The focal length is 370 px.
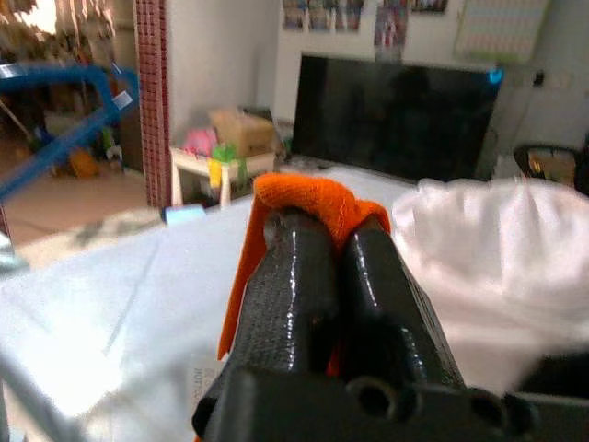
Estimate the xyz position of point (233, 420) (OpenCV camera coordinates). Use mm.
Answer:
(-10, 32, 59)

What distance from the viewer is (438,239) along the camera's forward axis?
29.7cm

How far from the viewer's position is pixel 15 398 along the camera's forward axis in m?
0.284

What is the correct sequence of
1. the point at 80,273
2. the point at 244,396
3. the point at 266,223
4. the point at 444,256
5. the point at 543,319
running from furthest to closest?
the point at 80,273, the point at 444,256, the point at 543,319, the point at 266,223, the point at 244,396

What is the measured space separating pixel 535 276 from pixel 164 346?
0.933ft

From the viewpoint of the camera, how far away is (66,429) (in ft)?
0.785

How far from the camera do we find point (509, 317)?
235 mm

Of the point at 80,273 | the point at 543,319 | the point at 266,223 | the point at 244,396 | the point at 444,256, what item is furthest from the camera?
the point at 80,273

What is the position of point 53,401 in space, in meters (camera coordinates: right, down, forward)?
(-0.162, 0.124, 0.252)

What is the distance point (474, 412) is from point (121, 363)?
0.289 metres

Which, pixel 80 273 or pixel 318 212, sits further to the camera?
pixel 80 273

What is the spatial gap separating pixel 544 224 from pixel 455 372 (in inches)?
10.65

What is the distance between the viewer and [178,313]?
1.138ft

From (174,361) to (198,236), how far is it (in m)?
0.227

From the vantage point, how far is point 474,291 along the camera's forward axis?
0.250m

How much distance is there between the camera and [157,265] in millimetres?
420

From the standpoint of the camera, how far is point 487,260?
280 mm

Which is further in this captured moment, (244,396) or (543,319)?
(543,319)

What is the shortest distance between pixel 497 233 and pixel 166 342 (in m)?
0.282

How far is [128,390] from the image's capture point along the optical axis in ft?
0.868

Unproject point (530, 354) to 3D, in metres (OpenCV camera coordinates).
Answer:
(0.143, 0.082, 0.224)

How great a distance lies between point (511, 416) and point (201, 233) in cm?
47.4
